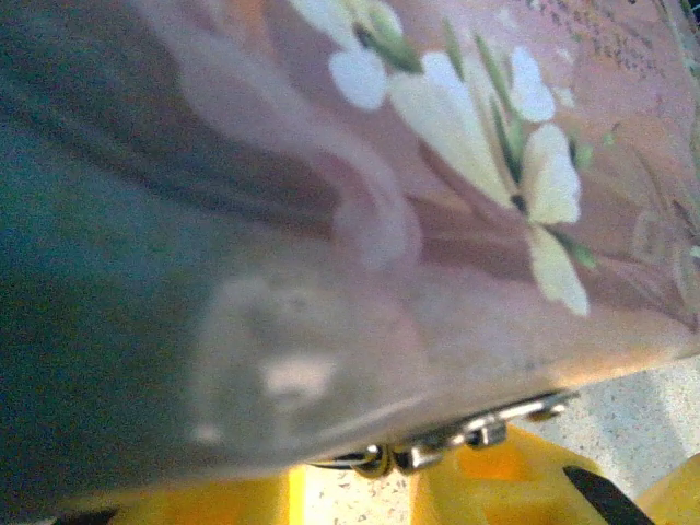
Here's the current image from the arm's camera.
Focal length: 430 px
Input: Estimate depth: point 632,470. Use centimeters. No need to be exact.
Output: 25 centimeters.
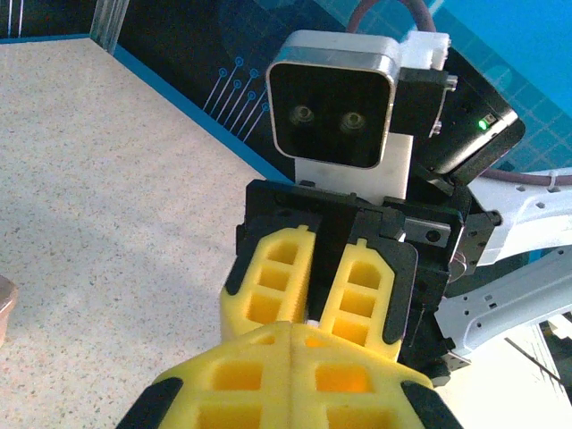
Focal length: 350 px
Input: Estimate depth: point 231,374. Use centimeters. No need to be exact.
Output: 7 centimeters.
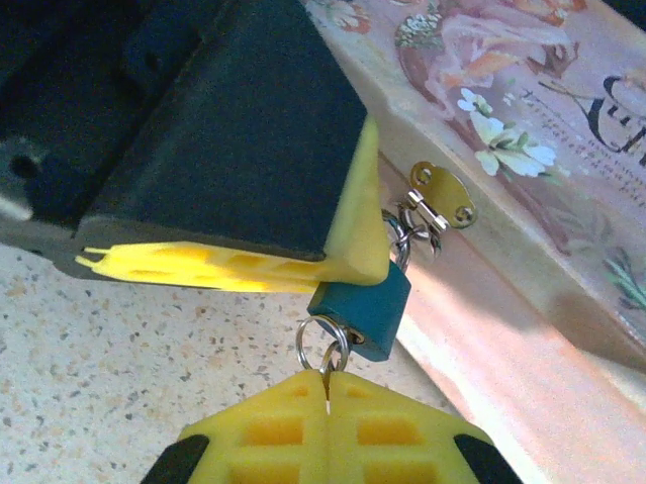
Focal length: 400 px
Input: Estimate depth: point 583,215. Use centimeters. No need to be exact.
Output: 11 centimeters.
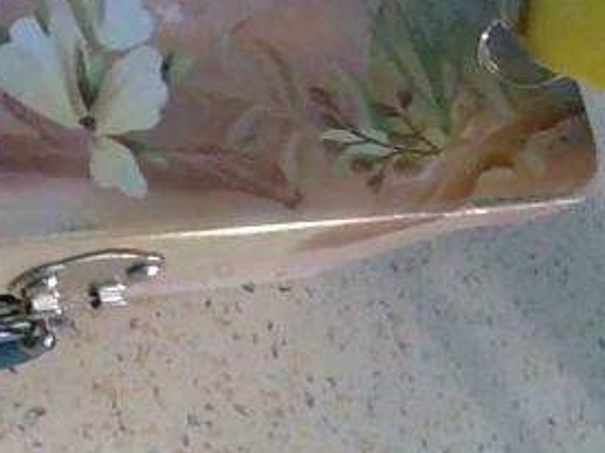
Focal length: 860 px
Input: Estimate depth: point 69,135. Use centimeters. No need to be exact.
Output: 11 centimeters.
